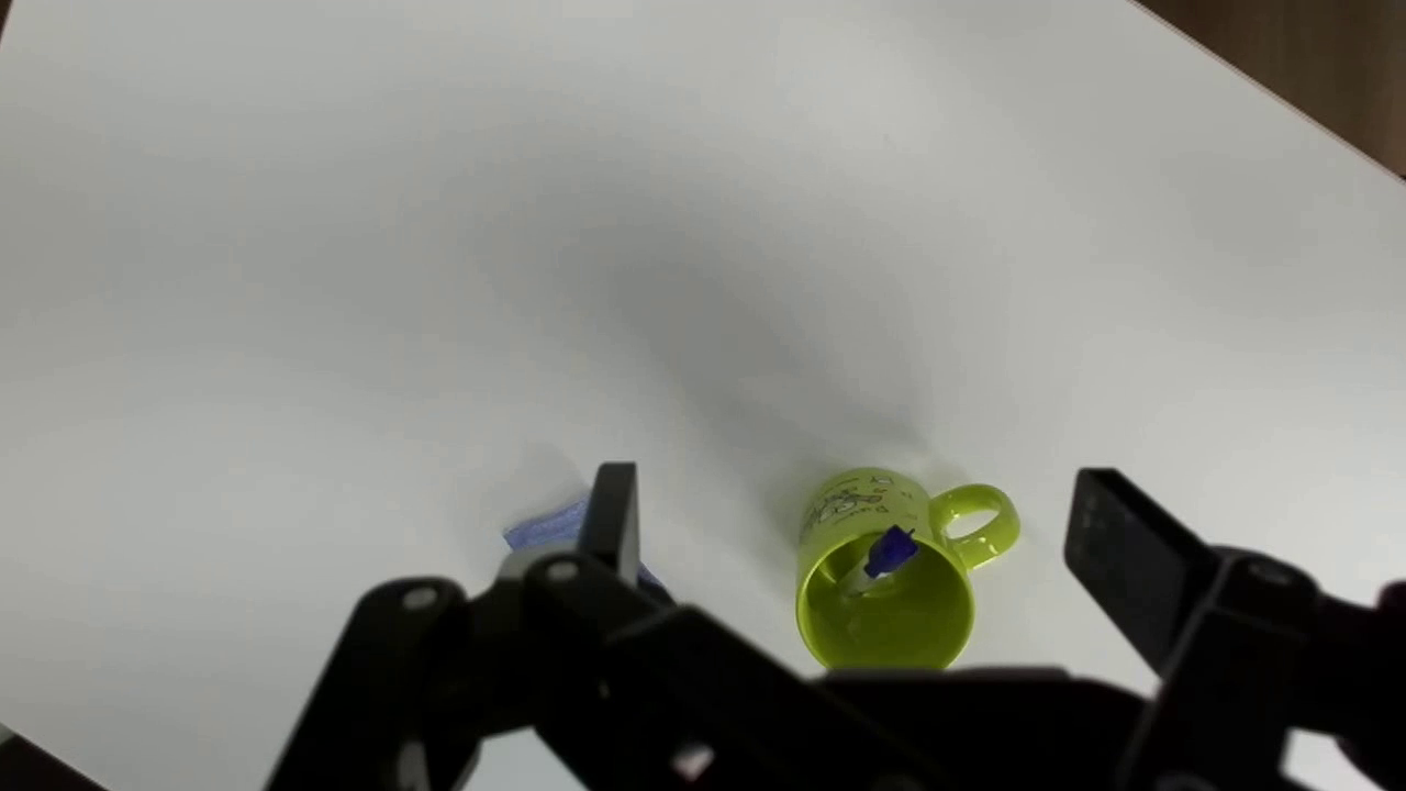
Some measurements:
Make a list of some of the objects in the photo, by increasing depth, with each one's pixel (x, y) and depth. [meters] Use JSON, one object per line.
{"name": "blue marker", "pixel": [895, 546], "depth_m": 0.369}
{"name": "green mug", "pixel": [922, 615], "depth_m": 0.441}
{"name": "blue cloth", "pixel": [564, 524], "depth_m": 0.502}

